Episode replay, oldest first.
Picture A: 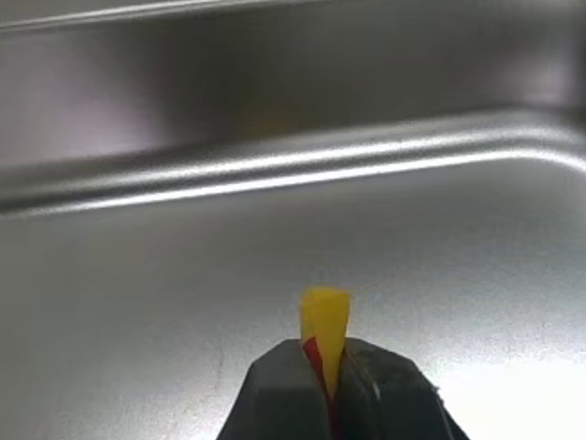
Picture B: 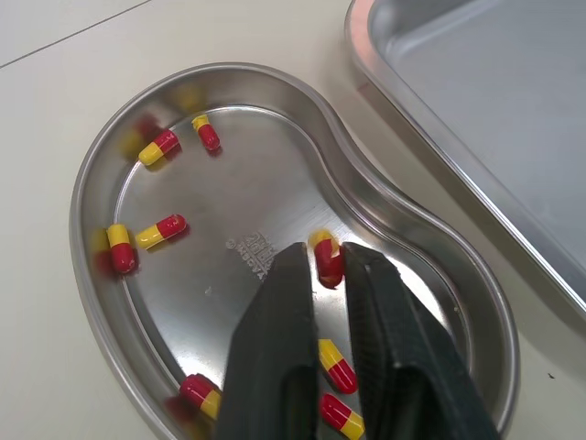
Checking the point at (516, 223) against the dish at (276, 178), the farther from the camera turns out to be the dish at (276, 178).
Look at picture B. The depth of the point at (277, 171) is 0.17 m.
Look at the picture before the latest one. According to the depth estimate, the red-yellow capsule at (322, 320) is 0.09 m from the camera.
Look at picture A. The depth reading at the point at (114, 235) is 0.13 m.
